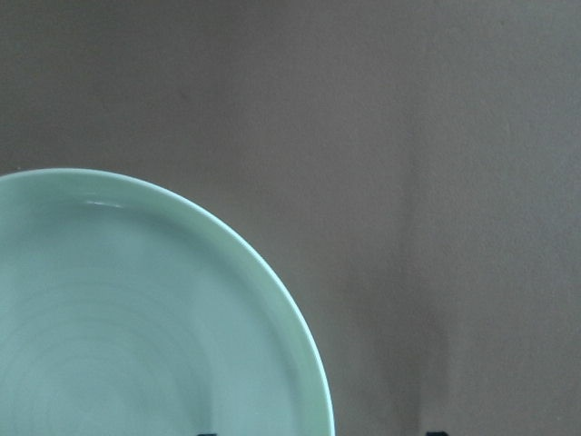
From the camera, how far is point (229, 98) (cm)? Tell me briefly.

The camera sees point (229, 98) at a depth of 17.3 centimetres.

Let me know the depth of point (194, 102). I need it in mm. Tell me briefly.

Point (194, 102) appears at a camera distance of 174 millimetres.

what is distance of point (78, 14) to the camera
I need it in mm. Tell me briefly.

Looking through the camera, point (78, 14) is about 175 millimetres away.

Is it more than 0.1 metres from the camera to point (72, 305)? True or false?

true

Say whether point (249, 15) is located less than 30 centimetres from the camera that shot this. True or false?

true

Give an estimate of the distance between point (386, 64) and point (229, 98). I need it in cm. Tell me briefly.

Measured point to point, point (386, 64) and point (229, 98) are 6.5 centimetres apart.

